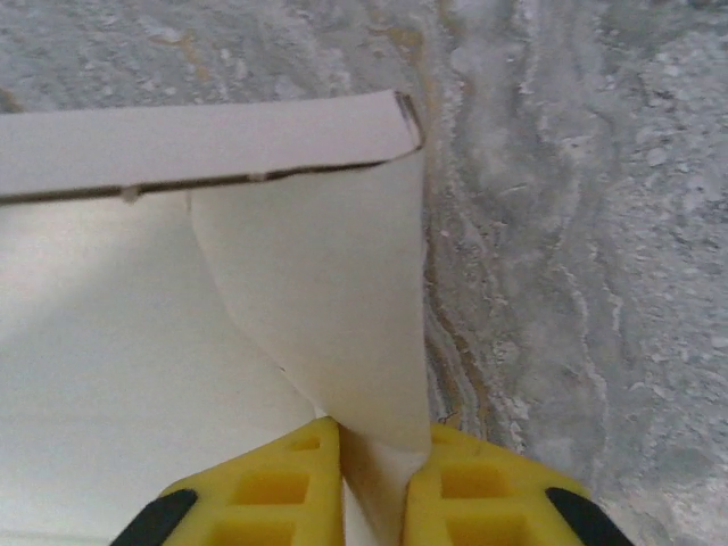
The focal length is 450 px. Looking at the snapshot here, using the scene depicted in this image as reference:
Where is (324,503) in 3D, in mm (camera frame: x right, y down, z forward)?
(-6, 32, 61)

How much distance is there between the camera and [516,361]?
11.4 centimetres

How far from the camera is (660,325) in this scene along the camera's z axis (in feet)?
0.347

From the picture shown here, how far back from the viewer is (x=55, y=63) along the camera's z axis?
0.135 metres

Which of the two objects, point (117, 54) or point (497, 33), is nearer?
point (497, 33)

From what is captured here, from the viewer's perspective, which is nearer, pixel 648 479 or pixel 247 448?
pixel 648 479

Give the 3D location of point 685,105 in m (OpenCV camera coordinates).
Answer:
(0.072, -0.038, 0.100)

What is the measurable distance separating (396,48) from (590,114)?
0.164 ft

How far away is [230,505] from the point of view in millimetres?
61

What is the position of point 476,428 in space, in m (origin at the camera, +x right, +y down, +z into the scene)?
(0.030, 0.041, 0.118)

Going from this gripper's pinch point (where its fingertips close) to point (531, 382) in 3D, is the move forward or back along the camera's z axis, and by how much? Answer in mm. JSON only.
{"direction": "forward", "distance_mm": 21}

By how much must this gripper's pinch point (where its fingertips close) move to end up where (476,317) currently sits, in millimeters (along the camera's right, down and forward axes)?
(28, -24, 22)

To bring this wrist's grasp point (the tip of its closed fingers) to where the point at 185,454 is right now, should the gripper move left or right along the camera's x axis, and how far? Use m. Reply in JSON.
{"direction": "left", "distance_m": 0.057}

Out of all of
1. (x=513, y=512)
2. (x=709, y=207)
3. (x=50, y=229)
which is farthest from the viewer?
(x=50, y=229)

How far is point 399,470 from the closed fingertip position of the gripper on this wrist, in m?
0.020

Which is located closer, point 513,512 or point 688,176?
point 513,512

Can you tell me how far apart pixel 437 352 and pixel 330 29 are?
0.294 feet

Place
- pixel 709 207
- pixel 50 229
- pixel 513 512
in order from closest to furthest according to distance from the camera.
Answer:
pixel 513 512
pixel 709 207
pixel 50 229

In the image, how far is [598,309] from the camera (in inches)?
4.26

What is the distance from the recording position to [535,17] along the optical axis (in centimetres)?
10.4

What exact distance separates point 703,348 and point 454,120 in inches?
3.19

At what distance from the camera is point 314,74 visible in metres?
0.118

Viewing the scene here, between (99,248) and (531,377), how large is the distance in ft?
0.411

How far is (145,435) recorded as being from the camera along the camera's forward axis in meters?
0.138

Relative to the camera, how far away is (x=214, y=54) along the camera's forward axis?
0.405 ft

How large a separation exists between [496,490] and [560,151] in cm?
7.8

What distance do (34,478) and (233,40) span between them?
0.155 meters
